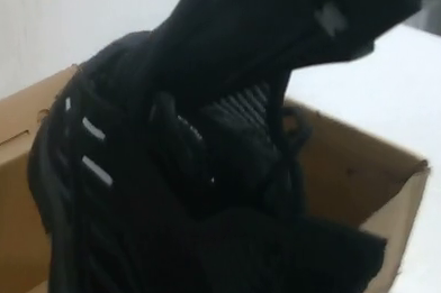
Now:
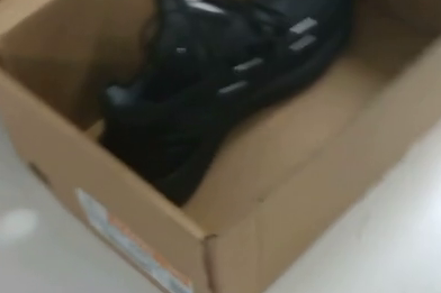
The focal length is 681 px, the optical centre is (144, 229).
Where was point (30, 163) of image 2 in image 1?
out of view
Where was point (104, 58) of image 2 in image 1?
[2, 252]
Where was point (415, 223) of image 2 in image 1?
out of view
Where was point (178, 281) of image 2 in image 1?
out of view
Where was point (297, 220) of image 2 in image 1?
out of view
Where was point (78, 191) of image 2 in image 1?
out of view
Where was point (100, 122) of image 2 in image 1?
out of view
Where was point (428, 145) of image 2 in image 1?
out of view
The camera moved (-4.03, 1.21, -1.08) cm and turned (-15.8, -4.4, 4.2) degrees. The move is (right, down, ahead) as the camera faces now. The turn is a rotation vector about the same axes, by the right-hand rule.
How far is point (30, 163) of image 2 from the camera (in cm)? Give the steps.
Same point in image 1: out of view, so can't triangulate
Depth ≈ 50.5 cm
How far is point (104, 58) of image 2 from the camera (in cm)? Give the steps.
Same point in image 1: (2, 252)
Lens distortion: small
With the camera's turn undone = (2, 252) rotated by (15.8, 4.4, -4.2) degrees = (48, 71)
Shift in x = 48 - 104 = -56 px
Pixels from centre = 48 - 144 = -96 px
Depth = (focal length * move right - pixels from centre * move ahead) / shift = (681 * (-4.03) - (-96) * (-1.08)) / (-56) = (-2744.43 - 103.68) / (-56) = -2848.11 / (-56) = 50.9 cm
